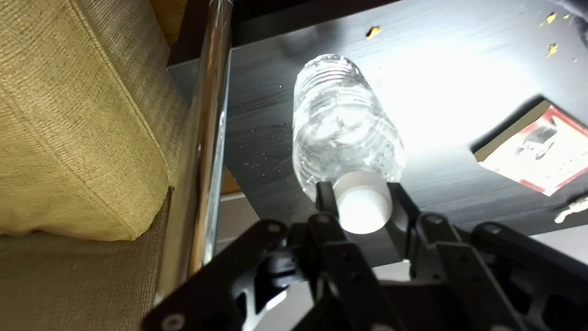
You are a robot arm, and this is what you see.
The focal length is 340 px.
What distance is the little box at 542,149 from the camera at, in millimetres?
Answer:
about 433 millimeters
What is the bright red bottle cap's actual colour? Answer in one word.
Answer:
White
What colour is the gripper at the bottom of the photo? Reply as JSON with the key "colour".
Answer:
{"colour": "black"}
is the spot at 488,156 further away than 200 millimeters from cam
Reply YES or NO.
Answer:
YES
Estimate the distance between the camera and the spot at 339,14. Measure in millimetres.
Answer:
about 303 millimeters
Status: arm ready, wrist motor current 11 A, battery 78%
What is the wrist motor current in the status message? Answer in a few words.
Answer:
11 A
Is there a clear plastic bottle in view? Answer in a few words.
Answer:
Yes, there is.
